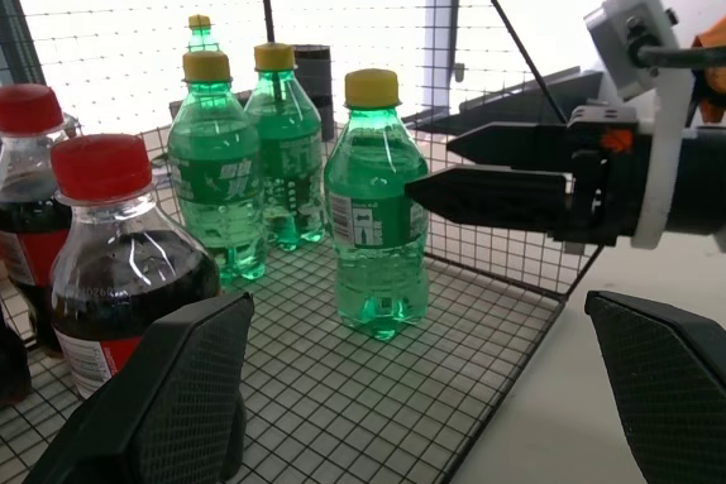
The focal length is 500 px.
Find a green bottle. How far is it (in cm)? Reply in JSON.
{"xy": [213, 134], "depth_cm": 31.3}
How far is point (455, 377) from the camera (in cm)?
29.1
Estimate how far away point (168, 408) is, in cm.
6.5
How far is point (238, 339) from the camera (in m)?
0.094
